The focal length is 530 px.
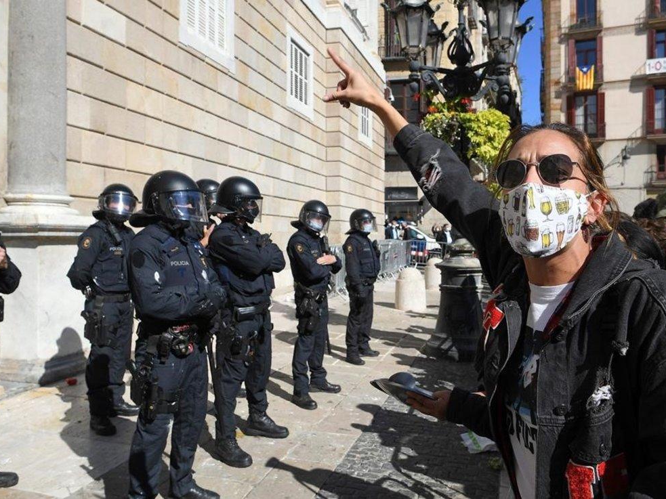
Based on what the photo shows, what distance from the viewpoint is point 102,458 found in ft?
13.8

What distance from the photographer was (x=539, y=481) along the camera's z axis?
51.6 inches

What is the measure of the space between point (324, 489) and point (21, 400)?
3477 mm

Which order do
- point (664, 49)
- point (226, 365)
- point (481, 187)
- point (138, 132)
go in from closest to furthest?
point (481, 187), point (226, 365), point (138, 132), point (664, 49)

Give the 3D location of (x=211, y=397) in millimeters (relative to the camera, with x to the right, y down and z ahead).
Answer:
(-1283, 1566, 5668)

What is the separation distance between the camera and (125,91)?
7.79 m

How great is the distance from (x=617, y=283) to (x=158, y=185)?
10.4 ft

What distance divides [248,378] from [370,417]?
1.29 metres

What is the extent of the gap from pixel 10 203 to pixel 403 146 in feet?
18.7

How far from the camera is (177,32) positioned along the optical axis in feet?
29.5

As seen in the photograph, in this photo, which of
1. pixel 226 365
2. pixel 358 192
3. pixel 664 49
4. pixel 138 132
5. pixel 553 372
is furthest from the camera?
pixel 664 49

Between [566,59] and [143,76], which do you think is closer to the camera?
[143,76]

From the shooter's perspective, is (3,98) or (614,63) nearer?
(3,98)

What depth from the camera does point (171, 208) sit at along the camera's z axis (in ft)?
12.0

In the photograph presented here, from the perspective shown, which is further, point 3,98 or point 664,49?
point 664,49

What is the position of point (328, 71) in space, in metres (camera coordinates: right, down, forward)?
(-0.13, -5.22, 15.58)

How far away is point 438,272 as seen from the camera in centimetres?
1608

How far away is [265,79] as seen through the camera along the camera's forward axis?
12043 mm

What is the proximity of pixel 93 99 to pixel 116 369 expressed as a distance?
3905 millimetres

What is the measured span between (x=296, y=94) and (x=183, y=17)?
5.01 meters

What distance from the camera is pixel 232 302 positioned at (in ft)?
15.5

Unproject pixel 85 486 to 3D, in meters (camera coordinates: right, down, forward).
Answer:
(-1.70, 1.63, 3.73)

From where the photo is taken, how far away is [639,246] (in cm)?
270
